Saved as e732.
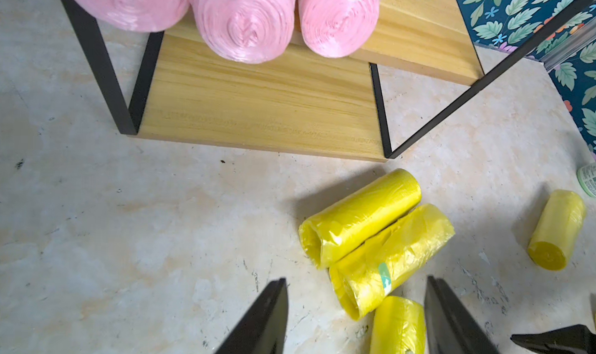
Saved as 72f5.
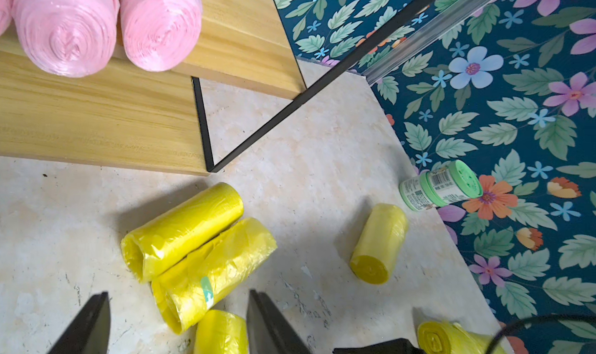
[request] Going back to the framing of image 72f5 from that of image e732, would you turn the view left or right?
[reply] Right
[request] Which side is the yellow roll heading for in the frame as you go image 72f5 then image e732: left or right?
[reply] Right
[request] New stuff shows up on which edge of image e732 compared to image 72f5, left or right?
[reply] Left
